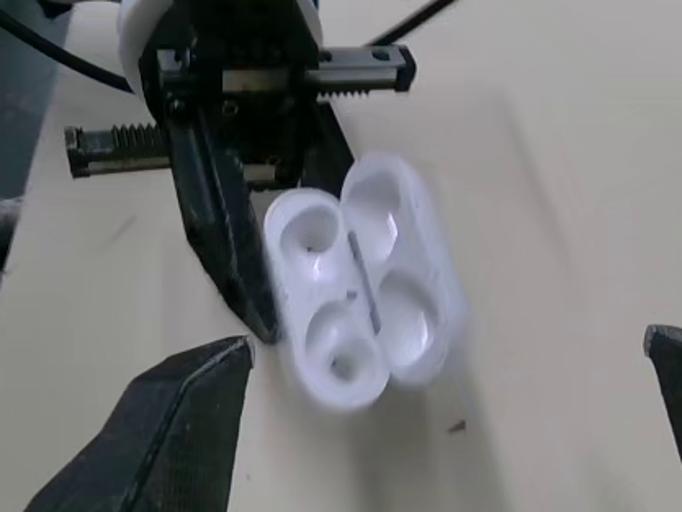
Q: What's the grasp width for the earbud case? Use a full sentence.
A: Measured across, the earbud case comes to 43 mm.
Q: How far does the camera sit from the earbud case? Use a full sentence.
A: The depth of the earbud case is 148 mm.
